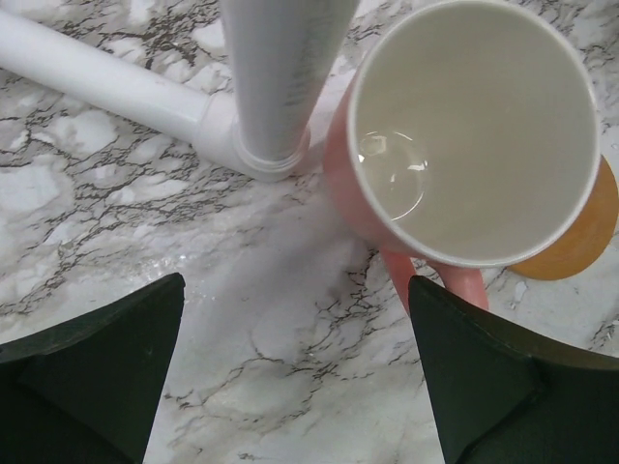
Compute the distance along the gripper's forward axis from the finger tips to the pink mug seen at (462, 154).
6.2 cm.
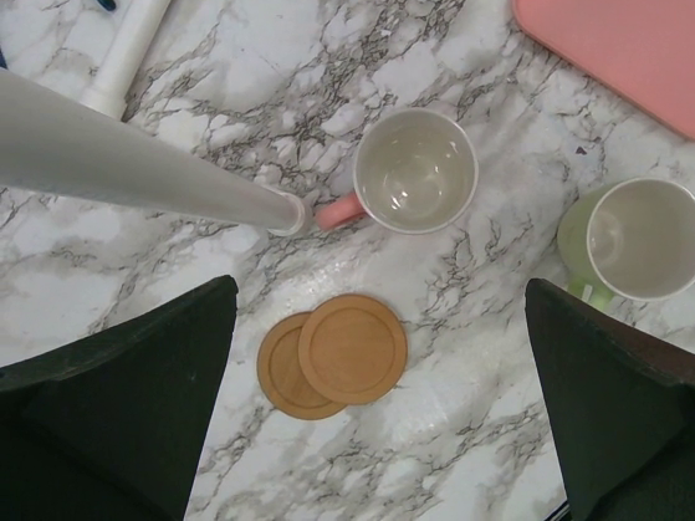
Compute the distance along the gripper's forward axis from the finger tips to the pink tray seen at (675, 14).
32.7 cm.
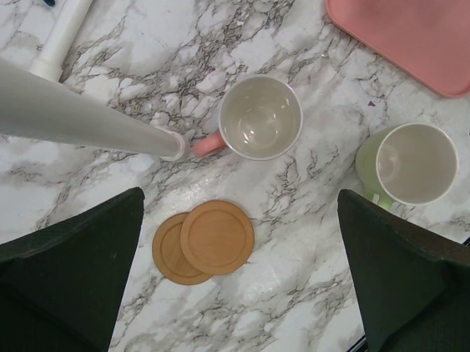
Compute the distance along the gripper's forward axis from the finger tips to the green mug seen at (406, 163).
16.3 cm.
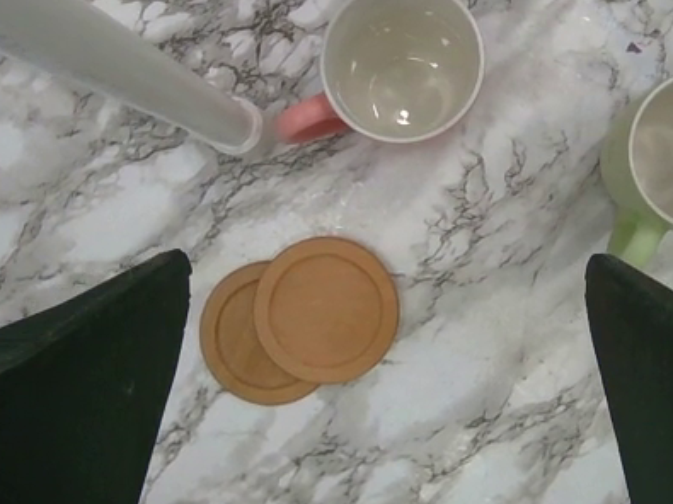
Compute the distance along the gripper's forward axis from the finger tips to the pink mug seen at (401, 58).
24.6 cm.
